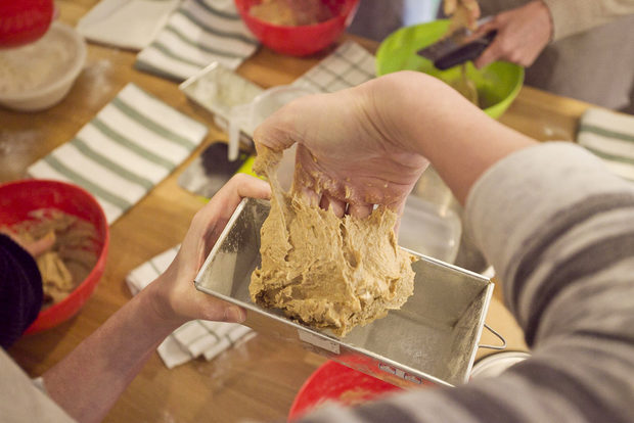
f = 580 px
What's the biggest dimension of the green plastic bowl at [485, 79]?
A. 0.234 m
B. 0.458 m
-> A
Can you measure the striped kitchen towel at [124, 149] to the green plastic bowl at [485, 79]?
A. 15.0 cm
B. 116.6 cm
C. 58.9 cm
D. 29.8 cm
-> C
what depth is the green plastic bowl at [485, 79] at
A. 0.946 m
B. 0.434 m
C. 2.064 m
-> A
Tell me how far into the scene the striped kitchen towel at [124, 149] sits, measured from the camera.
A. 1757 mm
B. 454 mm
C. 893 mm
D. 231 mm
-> C
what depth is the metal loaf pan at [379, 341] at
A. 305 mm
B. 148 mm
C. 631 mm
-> C
